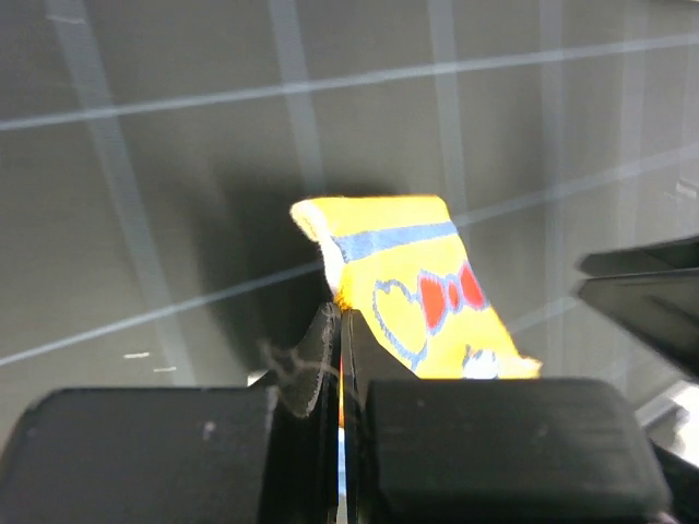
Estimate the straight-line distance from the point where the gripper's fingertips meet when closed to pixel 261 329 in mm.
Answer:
132

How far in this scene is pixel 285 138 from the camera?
25.0 cm

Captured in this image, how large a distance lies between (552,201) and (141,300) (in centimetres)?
32.2

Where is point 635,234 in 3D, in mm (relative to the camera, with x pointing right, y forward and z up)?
(286, 427, 30)

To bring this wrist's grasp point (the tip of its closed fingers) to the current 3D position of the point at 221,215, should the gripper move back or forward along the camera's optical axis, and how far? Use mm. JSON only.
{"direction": "forward", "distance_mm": 94}

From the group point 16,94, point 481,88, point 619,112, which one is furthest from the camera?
point 619,112

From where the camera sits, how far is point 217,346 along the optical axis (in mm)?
258

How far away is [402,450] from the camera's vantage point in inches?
1.25

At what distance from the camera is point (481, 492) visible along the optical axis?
30 millimetres

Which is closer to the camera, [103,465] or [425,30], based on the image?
[103,465]

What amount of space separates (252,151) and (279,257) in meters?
0.064

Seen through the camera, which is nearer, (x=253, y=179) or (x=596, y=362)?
(x=253, y=179)

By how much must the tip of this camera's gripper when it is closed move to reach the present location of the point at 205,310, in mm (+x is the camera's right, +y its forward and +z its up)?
(-81, 101, -9)

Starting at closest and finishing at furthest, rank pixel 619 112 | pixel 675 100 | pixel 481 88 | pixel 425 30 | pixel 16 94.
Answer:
pixel 16 94
pixel 425 30
pixel 481 88
pixel 619 112
pixel 675 100

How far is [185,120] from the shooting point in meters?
0.224

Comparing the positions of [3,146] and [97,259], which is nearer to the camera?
[3,146]

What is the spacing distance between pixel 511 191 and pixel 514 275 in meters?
0.072

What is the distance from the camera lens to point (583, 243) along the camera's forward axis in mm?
393

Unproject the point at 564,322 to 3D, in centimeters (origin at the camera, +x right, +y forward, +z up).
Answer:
(20.3, 40.4, -5.5)

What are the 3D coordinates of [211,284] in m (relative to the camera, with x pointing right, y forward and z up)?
(-0.081, 0.248, -0.012)

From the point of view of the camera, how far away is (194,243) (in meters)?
0.240

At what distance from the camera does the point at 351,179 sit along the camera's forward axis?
10.81 inches

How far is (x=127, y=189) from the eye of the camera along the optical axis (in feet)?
0.718

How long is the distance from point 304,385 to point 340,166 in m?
0.206

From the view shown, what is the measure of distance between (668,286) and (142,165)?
28.7 cm

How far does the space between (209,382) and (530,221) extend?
27.6 centimetres

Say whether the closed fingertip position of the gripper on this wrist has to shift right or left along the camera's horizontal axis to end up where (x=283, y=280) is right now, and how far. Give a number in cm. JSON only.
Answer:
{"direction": "left", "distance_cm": 3.9}
